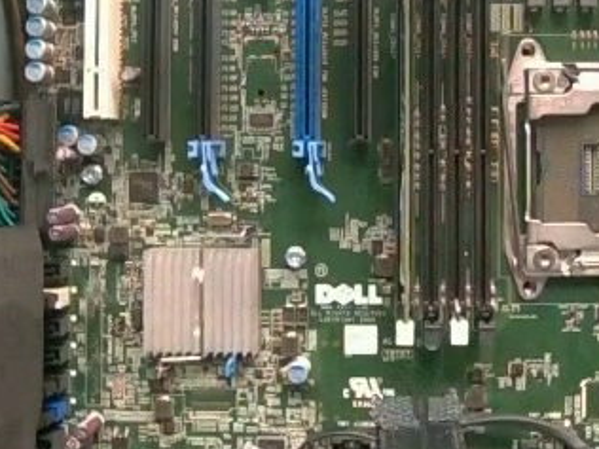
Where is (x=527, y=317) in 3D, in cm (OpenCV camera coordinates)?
(9.2, 3.7, 29.7)

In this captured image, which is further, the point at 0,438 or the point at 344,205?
the point at 344,205

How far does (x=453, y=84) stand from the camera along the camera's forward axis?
291 mm

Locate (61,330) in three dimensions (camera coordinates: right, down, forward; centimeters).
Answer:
(-9.4, 4.1, 31.5)

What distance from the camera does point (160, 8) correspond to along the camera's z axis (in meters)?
0.296

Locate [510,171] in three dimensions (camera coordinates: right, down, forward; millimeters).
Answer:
(84, -21, 289)

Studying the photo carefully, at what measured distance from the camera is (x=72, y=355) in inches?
12.65

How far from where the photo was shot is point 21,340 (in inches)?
11.06

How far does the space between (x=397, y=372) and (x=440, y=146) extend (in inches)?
3.63

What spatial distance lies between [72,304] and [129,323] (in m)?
0.025

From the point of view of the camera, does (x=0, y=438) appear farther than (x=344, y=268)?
No

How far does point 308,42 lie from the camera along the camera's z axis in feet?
0.964

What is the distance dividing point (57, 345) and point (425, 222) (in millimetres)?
155

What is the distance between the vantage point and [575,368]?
296 mm

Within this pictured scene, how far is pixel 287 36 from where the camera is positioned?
0.985ft

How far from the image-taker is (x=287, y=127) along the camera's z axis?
11.94 inches

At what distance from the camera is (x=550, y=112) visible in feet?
0.922

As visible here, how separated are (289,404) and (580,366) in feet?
0.388

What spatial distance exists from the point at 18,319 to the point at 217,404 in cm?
8.5

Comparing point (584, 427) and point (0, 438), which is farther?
point (584, 427)
